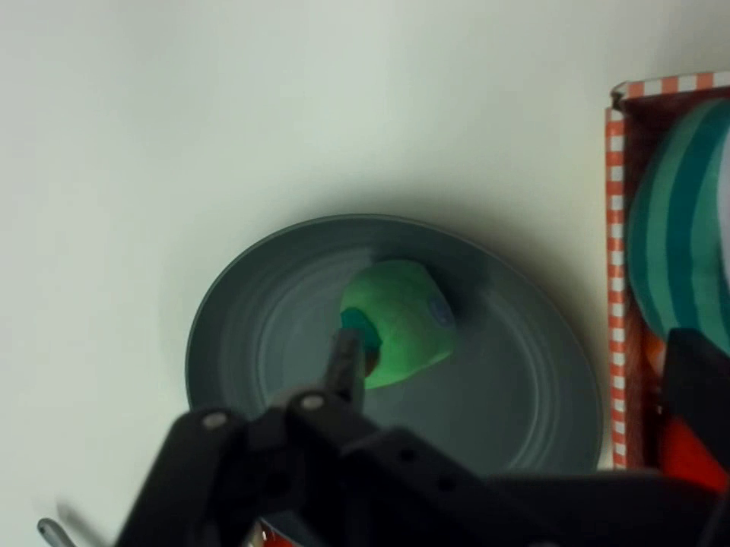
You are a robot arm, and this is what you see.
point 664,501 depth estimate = 86 mm.
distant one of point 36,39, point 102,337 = Point 102,337.
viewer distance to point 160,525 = 85 mm.
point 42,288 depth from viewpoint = 420 mm.
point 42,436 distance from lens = 477 mm.
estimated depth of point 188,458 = 100 mm.
